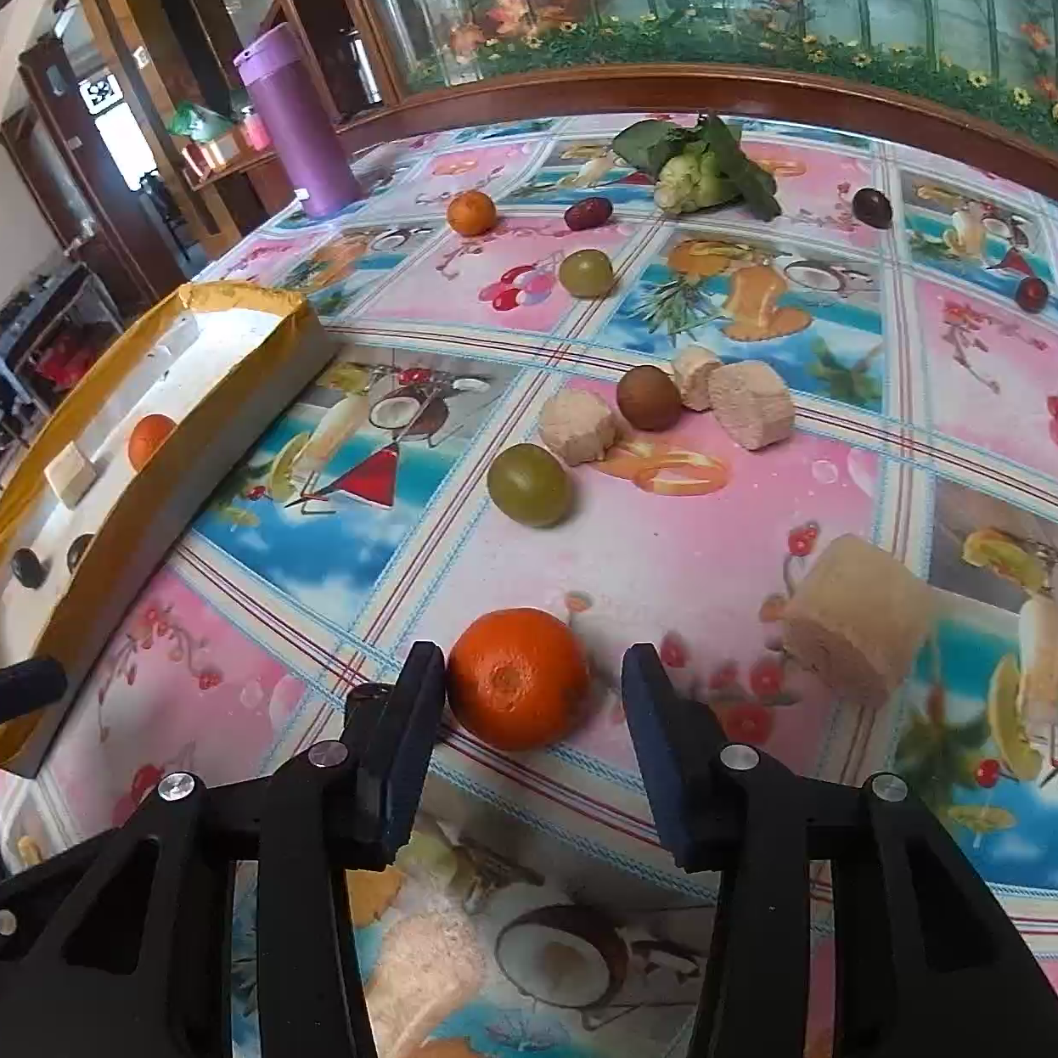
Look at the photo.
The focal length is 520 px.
Q: The tall purple bottle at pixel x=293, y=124 remains still. In the picture, must the orange at pixel x=514, y=668 travel down or up to get to it?
a) up
b) down
A: a
Q: To get to the orange at pixel x=514, y=668, must the tall purple bottle move right or left in the picture?
a) left
b) right
A: b
Q: Looking at the green fruit at pixel x=529, y=485, would the tall purple bottle have to come closer to the camera or go farther from it to end up there?
a) farther
b) closer
A: b
Q: The tall purple bottle is where the green fruit at pixel x=529, y=485 has to end up. Which way does it move, left or right?
a) left
b) right
A: a
